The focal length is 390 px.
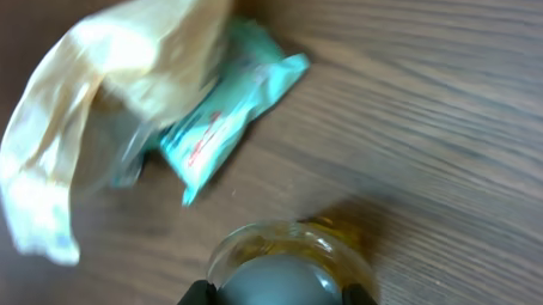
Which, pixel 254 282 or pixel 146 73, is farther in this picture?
pixel 146 73

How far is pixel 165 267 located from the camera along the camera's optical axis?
0.296m

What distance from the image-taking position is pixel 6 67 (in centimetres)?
37.7

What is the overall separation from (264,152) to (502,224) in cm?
15.0

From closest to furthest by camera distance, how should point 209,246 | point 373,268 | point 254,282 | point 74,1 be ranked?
point 254,282, point 373,268, point 209,246, point 74,1

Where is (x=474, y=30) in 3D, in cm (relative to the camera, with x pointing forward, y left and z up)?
(21.6, -11.6, 7.0)

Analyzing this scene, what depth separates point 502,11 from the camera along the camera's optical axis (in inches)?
8.30

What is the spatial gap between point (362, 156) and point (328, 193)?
32mm

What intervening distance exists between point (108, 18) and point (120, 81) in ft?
0.091

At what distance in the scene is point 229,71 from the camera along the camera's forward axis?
24.9cm

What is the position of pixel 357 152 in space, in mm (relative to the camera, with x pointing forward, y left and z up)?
(241, -54, 0)

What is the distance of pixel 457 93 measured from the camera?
0.219 metres

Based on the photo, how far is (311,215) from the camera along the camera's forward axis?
0.823ft

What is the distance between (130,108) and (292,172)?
106 millimetres

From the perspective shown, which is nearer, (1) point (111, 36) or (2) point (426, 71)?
(1) point (111, 36)

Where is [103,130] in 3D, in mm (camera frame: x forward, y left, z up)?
(219, 92, 12)

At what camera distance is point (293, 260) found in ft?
0.293

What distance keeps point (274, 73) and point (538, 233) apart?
0.571 ft

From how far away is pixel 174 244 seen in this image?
0.294 m

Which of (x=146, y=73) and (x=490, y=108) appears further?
(x=490, y=108)

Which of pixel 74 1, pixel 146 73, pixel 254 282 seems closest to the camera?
pixel 254 282

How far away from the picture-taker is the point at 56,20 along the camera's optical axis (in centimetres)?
35.3

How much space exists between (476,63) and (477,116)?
0.030 m
